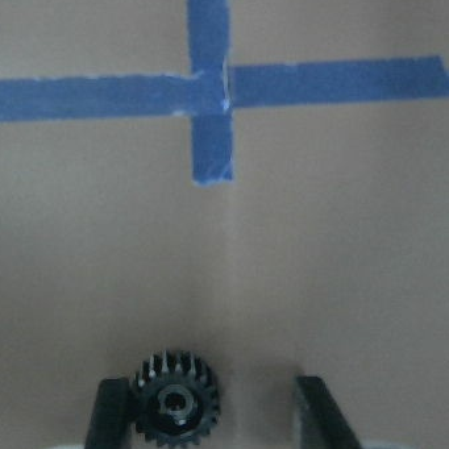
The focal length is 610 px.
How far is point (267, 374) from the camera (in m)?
0.155
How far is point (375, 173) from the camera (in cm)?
14.7
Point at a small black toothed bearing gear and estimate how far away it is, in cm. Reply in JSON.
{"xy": [175, 386], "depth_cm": 14.8}
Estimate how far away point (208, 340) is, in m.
0.153
